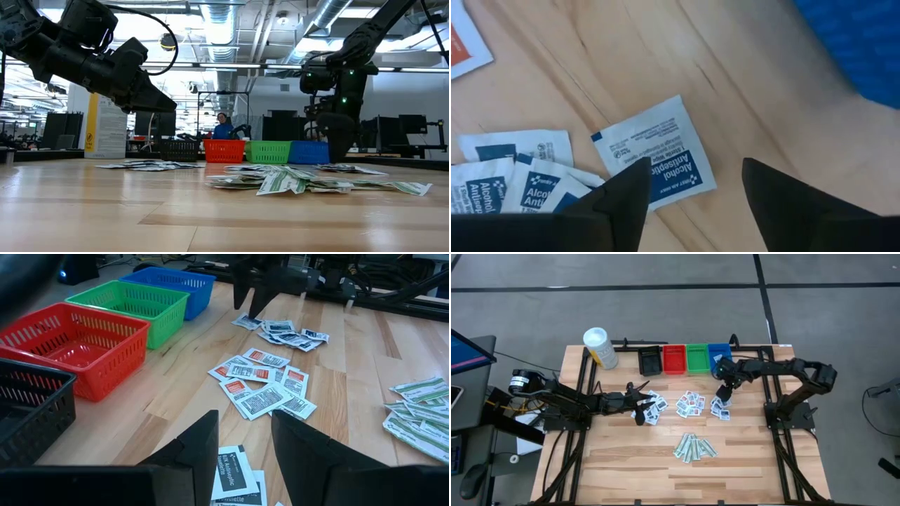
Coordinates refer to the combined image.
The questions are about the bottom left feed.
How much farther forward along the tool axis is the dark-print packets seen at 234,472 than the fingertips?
0.061 m in the pointing direction.
